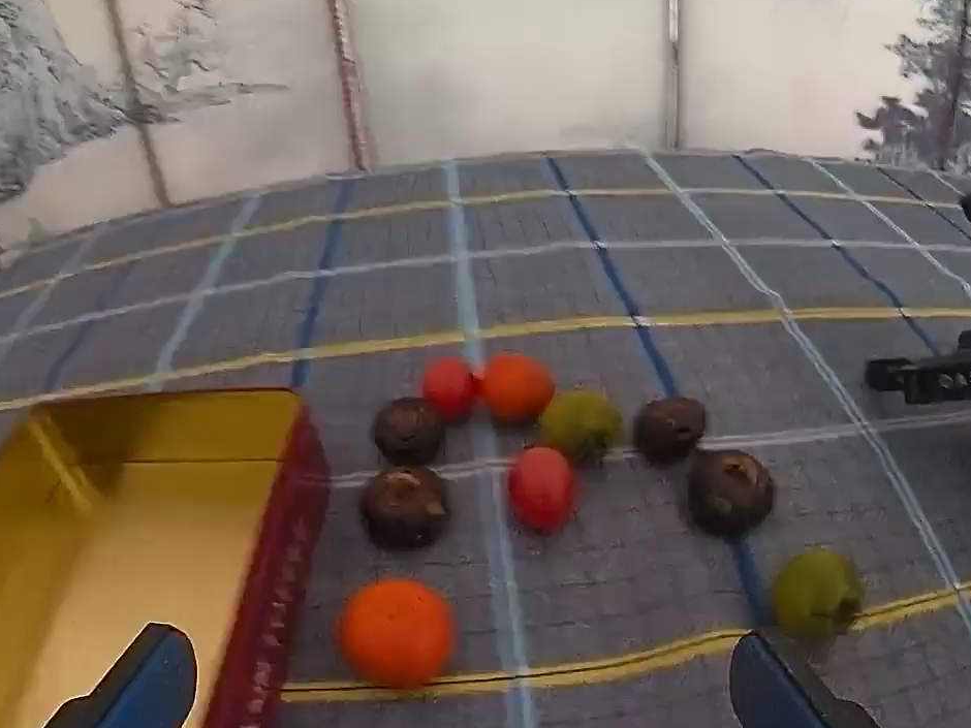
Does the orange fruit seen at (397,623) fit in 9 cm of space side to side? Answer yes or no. yes
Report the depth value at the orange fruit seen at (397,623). approximately 22.6 cm
